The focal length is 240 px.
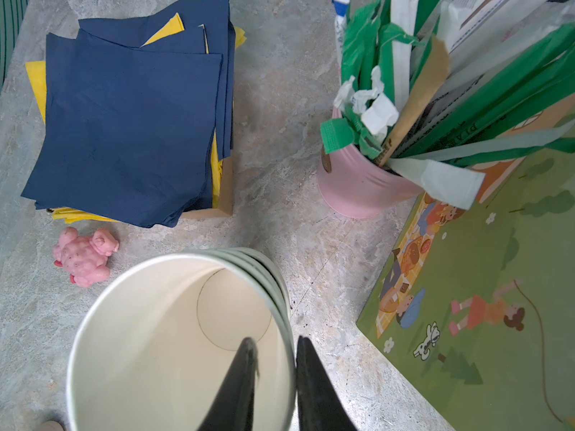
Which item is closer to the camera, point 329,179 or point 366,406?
point 329,179

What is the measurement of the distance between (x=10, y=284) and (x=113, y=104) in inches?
10.67

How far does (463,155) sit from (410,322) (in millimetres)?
129

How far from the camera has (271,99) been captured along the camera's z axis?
34.0 cm

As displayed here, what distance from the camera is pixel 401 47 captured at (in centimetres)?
13.8

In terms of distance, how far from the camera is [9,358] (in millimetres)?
297

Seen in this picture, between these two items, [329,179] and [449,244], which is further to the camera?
[329,179]

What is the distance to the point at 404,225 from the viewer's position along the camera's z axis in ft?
1.031

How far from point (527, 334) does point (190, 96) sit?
0.327 meters

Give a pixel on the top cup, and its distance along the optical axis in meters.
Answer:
(143, 336), 0.124 meters

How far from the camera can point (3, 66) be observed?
1.223 ft

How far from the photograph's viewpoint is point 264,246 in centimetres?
31.3

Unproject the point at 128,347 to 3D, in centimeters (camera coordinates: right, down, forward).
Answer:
(-7.7, 5.9, 11.3)

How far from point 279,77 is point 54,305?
0.422 m

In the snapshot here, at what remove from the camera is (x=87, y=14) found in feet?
1.206

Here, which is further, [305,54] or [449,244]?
[305,54]

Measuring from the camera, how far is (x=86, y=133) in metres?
0.277

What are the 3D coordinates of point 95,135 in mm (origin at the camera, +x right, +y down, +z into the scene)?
(-232, -90, 278)
